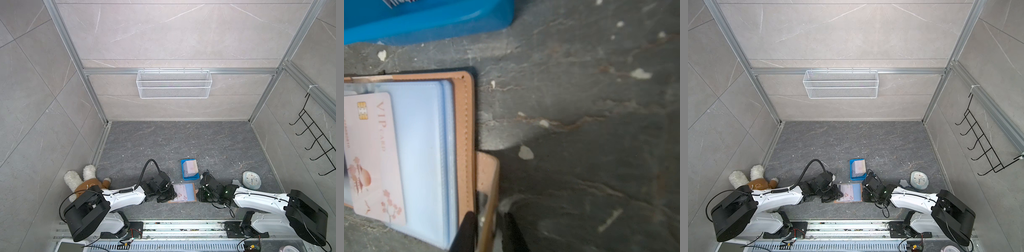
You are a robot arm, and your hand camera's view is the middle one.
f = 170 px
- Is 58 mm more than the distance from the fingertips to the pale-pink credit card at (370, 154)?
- no
